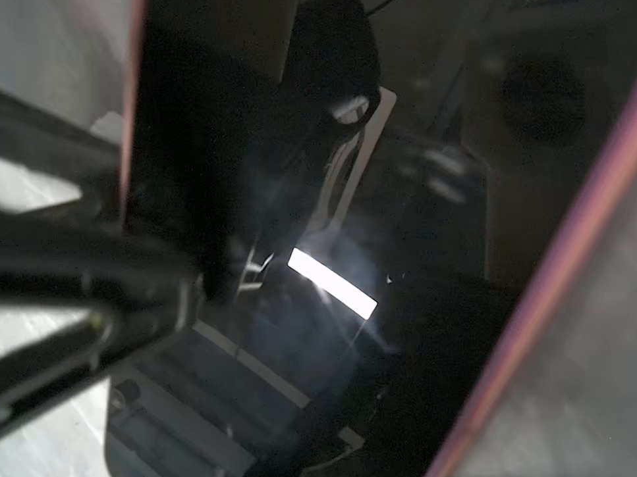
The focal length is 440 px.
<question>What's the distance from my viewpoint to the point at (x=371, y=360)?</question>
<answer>Somewhere near 8.1 centimeters.</answer>
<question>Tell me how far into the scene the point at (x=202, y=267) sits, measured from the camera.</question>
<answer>I'd estimate 8.8 centimeters.</answer>
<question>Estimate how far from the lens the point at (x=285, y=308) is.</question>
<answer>It's about 8.4 centimeters away.</answer>
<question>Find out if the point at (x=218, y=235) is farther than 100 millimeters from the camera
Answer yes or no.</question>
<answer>No.</answer>
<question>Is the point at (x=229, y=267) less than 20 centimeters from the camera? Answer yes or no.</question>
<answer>Yes.</answer>
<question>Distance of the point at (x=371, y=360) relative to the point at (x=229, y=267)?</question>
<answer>Approximately 3.2 centimeters.</answer>
